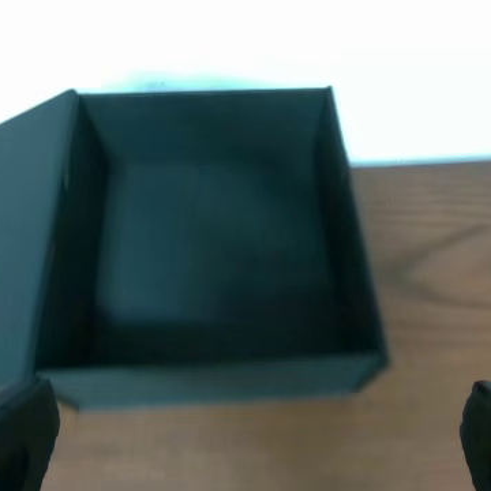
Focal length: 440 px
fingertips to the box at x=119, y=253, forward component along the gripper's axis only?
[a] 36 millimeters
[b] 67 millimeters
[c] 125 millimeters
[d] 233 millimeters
d
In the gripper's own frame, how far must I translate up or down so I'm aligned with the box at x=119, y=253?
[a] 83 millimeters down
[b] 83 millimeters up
a
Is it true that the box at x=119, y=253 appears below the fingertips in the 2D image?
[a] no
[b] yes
a
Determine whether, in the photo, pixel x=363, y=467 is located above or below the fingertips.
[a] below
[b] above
a
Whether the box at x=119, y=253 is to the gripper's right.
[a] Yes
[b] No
b
